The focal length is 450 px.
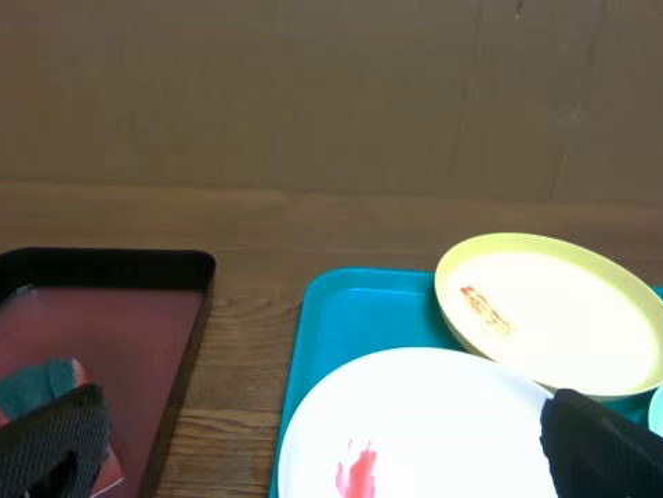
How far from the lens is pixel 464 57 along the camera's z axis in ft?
1.781

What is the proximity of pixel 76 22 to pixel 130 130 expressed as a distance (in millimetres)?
134

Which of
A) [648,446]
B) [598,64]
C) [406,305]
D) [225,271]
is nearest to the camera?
[648,446]

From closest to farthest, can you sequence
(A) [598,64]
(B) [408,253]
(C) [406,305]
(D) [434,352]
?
(D) [434,352] → (C) [406,305] → (B) [408,253] → (A) [598,64]

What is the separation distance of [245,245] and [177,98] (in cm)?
23.0

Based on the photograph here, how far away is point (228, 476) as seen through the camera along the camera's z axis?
0.257 meters

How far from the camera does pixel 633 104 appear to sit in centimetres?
56.7

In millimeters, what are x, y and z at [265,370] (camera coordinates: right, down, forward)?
(-48, 89, 330)

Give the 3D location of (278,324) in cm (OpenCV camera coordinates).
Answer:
(-4.5, 6.3, 37.6)

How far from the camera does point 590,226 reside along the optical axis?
55.8cm

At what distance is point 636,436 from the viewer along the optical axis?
71 mm

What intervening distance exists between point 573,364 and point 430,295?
0.128m

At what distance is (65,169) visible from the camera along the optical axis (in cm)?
61.6

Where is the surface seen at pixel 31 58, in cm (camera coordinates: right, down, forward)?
(-37.2, -23.5, 54.8)

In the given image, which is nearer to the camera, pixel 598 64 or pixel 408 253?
pixel 408 253

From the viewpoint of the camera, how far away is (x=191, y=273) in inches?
15.32

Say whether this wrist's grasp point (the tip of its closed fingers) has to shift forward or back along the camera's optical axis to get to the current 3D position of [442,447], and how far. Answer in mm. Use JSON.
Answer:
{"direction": "forward", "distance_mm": 176}

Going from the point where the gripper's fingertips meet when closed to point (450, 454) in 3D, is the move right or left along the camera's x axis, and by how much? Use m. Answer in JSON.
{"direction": "right", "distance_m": 0.073}

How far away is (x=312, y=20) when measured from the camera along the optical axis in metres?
0.526

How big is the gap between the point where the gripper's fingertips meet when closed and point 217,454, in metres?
0.206

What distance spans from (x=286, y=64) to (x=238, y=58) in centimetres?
5.9

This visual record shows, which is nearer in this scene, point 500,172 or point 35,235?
point 35,235

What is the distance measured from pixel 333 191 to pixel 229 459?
1.357ft

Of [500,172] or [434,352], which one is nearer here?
[434,352]

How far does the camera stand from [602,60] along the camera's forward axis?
0.543m

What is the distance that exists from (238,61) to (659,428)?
53.9 cm

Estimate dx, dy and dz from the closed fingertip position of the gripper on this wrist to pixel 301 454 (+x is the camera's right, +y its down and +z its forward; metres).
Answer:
(-0.015, 0.081, 0.154)
